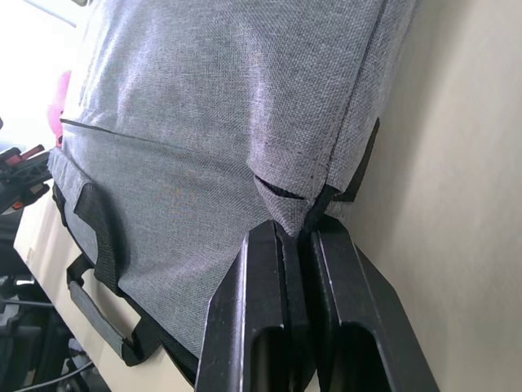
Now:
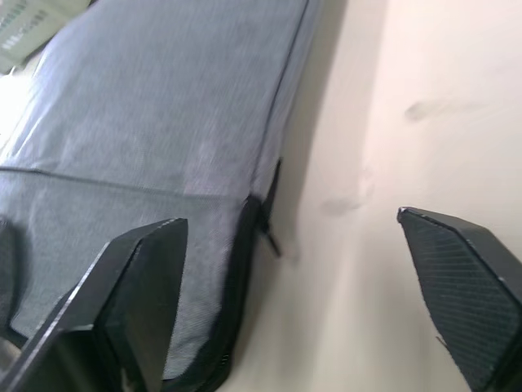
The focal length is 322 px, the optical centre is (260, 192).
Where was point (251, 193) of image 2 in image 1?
moved
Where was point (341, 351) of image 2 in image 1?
out of view
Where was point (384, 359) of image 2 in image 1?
out of view
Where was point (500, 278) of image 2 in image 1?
on the gripper
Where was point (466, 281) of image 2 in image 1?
on the gripper
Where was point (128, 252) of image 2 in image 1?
on the gripper
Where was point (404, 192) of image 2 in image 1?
out of view
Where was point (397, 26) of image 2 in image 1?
out of view
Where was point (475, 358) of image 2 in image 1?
on the gripper
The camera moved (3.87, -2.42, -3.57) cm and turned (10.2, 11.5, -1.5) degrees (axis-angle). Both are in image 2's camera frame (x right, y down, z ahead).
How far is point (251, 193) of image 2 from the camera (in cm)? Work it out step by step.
Same point in image 1: it moved, so can't triangulate
Depth ~ 13.9 cm
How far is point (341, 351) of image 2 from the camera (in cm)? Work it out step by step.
Same point in image 1: out of view, so can't triangulate
Depth ~ 11.6 cm
